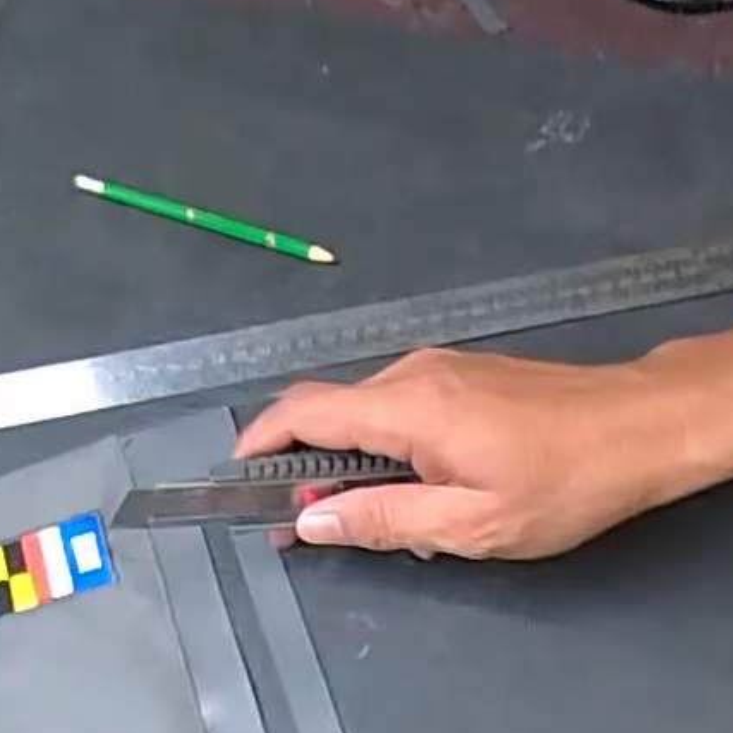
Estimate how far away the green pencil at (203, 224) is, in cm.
49.3
